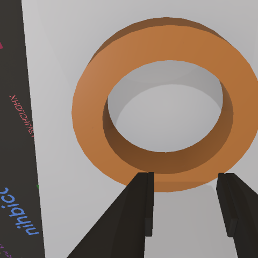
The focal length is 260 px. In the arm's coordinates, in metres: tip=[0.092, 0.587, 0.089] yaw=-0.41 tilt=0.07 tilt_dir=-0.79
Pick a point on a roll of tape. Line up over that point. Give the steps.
Roll of tape: at (158, 47)
Where the gripper would land: (170, 102)
Error right in the image: about -0.009 m
Error up in the image: about 0.042 m
Image right, in the arm's axes = (cos(yaw), sin(yaw)) = (cos(-0.41), sin(-0.41)) = (0.917, -0.399)
Image up, in the arm's axes = (-sin(yaw), cos(yaw)) = (0.399, 0.917)
Move = error right * image right + error up * image up = -0.009 * (0.917, -0.399) + 0.042 * (0.399, 0.917) = (0.009, 0.042) m
New position = tip + move = (0.092, 0.587) + (0.009, 0.042) = (0.101, 0.629) m
Length of the move = sqrt(0.009^2 + 0.042^2) = 0.043 m
Lined up before the move (within 0.02 m)? 0.043 >= 0.02, so no
